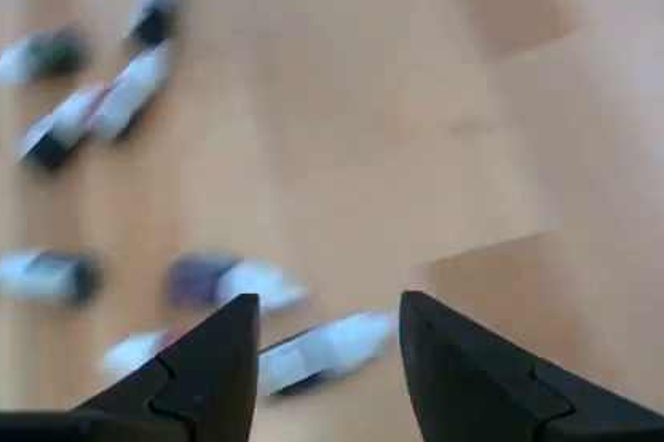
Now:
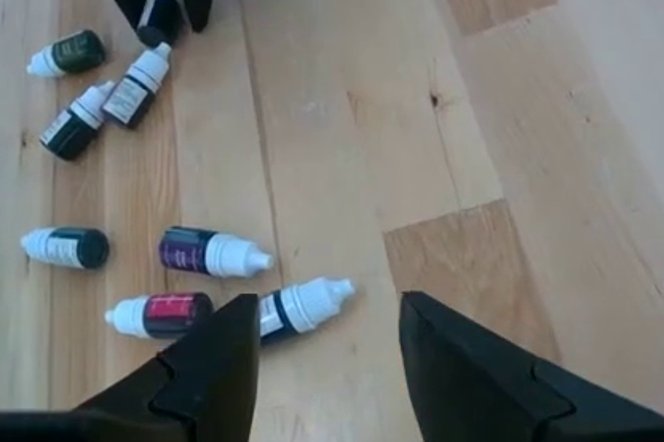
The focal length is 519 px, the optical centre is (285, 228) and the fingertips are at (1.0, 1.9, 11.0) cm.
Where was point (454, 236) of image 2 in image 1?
[495, 269]
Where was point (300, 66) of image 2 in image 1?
[316, 84]
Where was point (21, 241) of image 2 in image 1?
out of view
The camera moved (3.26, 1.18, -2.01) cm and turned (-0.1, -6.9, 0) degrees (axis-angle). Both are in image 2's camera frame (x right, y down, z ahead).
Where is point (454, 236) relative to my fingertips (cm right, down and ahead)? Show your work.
Match in image 1: (495, 269)
Lens distortion: small
Corrected for the turn = (495, 269) rotated by (0.1, 6.9, 0) degrees = (572, 270)
Disparity in x = 572 - 454 = 118 px
Pixels from centre = 572 - 285 = 287 px
Depth = (focal length · move right - pixels from centre · move ahead) / disparity = (519 · 3.26 - 287 · (-2.01)) / 118 = (1691.94 - (-576.87)) / 118 = 2268.81 / 118 = 19.2 cm
Right of the camera = (x - centre x) · depth / focal length = (454 - 285) · 19.2 / 519 = 6.3 cm
Down from the camera = (y - centre y) · depth / focal length = (236 - 228) · 19.2 / 519 = 0.3 cm
Offset = (right, down, depth) - fingertips = (6.3, 0.3, 19.2) - (1.0, 1.9, 11.0) = (5.3, -1.6, 8.2) cm
Would the fingertips close on that exact spot? no
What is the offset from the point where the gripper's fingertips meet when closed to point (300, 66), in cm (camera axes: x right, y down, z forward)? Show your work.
Match in image 1: (316, 84)
Lens distortion: small
Corrected for the turn = (316, 84) rotated by (0.1, 6.9, 0) degrees = (380, 81)
Disparity in x = 380 - 300 = 80 px
Pixels from centre = 380 - 285 = 95 px
Depth = (focal length · move right - pixels from centre · move ahead) / disparity = (519 · 3.26 - 95 · (-2.01)) / 80 = (1691.94 - (-190.95)) / 80 = 1882.89 / 80 = 23.5 cm
Right of the camera = (x - centre x) · depth / focal length = (300 - 285) · 23.5 / 519 = 0.7 cm
Down from the camera = (y - centre y) · depth / focal length = (66 - 228) · 23.5 / 519 = -7.3 cm
Offset = (right, down, depth) - fingertips = (0.7, -7.3, 23.5) - (1.0, 1.9, 11.0) = (-0.3, -9.2, 12.5) cm
Would the fingertips close on that exact spot? no
